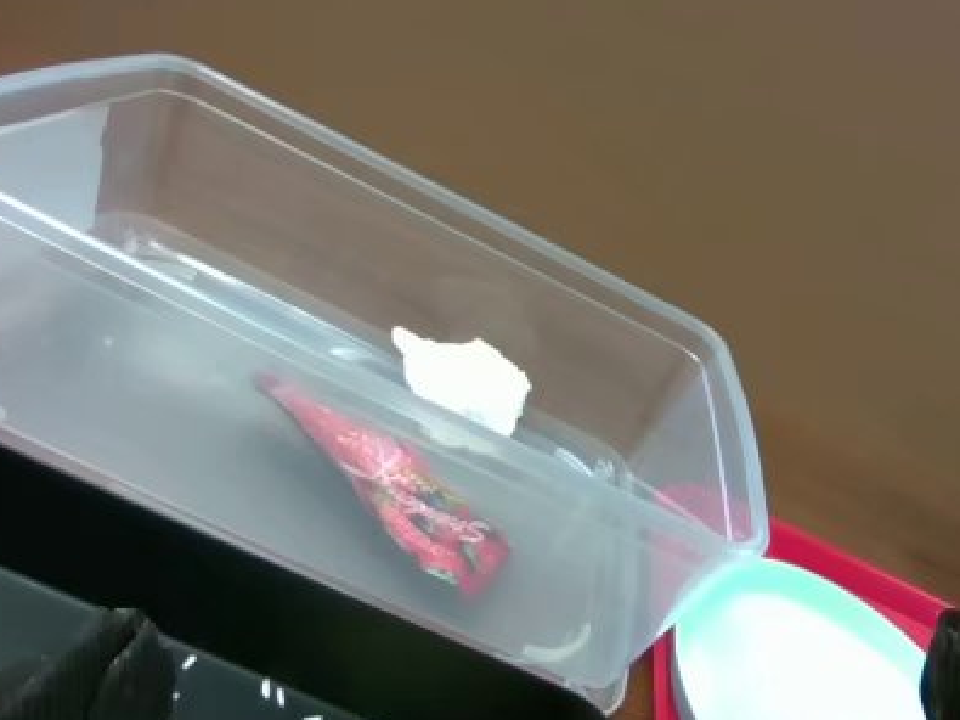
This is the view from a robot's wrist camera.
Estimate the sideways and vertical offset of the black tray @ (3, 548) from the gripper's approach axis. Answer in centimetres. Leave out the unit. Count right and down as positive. (-17.1, 8.5)
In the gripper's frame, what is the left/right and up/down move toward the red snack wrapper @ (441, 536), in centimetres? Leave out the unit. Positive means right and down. (-3.8, 10.4)
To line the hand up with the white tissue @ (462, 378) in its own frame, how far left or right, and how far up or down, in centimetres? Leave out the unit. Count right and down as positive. (-4.1, 9.7)
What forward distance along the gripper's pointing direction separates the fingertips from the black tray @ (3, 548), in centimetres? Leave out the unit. 12.4
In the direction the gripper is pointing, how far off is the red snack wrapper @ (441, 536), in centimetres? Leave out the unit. 15.6
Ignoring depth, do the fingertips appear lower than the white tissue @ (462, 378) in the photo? yes
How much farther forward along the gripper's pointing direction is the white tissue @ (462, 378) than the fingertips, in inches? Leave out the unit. 10.5
